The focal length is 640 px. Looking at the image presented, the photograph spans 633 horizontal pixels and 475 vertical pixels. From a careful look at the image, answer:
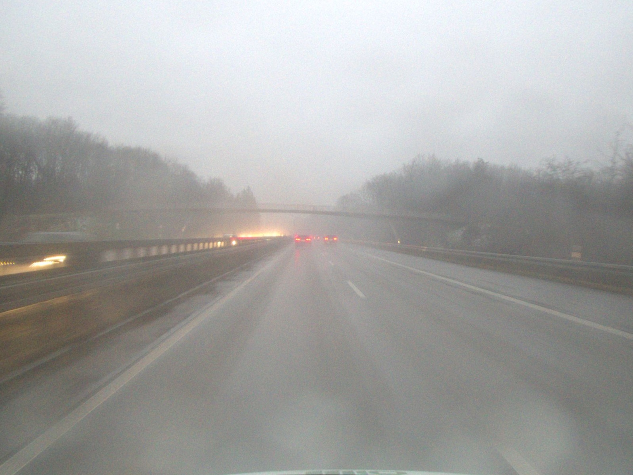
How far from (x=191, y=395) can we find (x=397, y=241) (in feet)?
202

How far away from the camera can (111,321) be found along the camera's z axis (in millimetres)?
10061

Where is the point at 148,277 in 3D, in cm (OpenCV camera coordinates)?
(-452, 103, 1729)

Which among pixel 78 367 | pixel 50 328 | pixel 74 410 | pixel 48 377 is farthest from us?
pixel 50 328

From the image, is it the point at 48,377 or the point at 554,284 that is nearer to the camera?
the point at 48,377

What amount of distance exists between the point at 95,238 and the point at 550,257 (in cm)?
1578

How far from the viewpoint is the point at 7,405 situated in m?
5.88

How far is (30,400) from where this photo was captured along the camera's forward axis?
597 centimetres

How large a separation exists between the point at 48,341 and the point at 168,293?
22.4 ft

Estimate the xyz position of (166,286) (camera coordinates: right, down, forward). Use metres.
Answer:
(-3.76, 1.17, 16.10)

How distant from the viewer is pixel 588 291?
75.3 ft

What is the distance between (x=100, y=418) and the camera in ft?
18.5

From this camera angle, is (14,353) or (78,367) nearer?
(14,353)

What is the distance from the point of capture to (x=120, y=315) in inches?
423

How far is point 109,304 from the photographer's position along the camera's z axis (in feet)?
38.7

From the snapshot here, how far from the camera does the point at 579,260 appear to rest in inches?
844

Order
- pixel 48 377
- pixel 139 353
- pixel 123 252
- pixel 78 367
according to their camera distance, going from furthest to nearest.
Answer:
1. pixel 123 252
2. pixel 139 353
3. pixel 78 367
4. pixel 48 377

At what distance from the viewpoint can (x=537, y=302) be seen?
15.0 m

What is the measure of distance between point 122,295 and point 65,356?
587 cm

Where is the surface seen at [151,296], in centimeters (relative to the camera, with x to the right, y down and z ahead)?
(-349, 119, 1356)

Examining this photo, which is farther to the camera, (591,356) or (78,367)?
(591,356)

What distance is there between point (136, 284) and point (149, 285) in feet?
1.75

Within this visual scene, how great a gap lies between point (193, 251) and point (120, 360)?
16090 millimetres
